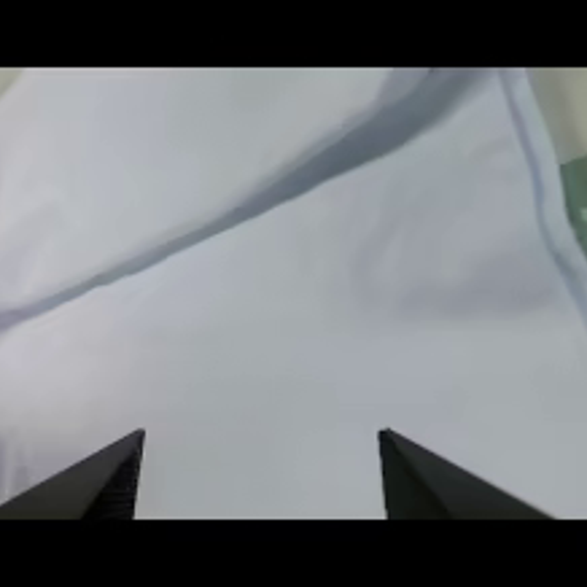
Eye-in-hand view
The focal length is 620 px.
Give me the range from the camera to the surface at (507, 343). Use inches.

8.9 inches

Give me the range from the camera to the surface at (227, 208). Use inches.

11.9 inches

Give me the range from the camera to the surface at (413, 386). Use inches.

10.1 inches

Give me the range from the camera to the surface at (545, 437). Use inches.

8.8 inches

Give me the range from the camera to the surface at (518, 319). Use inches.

8.7 inches

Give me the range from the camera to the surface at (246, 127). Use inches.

11.3 inches

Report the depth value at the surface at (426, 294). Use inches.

9.6 inches

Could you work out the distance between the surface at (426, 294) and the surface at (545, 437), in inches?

2.6 inches

